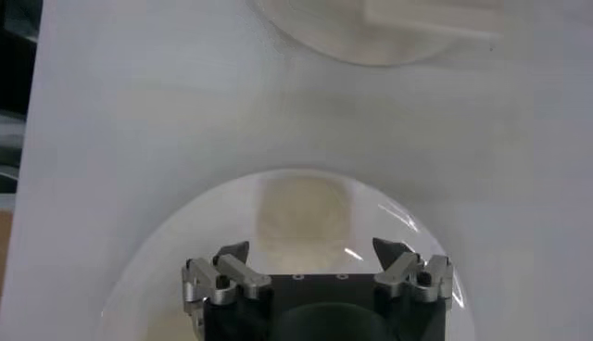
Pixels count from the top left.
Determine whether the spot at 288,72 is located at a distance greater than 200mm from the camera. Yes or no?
yes
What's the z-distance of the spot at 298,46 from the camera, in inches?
12in
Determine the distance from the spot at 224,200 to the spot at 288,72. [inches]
5in
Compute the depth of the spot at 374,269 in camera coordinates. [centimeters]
28cm
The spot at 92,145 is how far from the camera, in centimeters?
26cm
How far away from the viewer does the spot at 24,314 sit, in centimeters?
24cm
